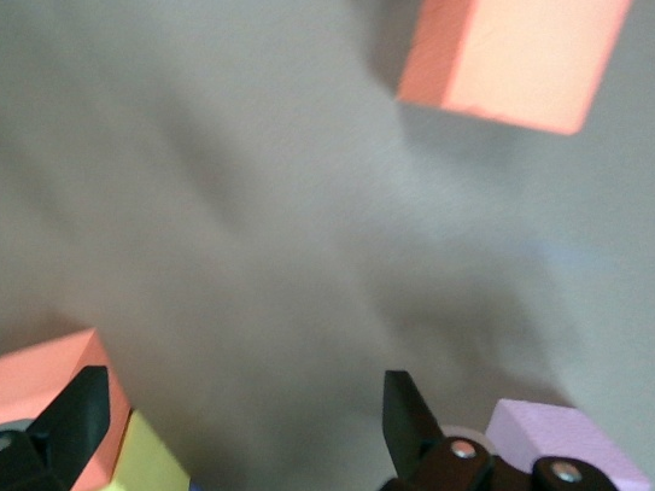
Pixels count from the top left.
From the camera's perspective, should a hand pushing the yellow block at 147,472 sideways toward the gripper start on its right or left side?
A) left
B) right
A)

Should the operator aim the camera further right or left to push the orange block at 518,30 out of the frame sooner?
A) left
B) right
A)

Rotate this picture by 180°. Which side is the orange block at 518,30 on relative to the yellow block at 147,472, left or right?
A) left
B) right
A)

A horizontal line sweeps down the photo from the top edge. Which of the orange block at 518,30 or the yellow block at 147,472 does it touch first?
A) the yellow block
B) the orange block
B)

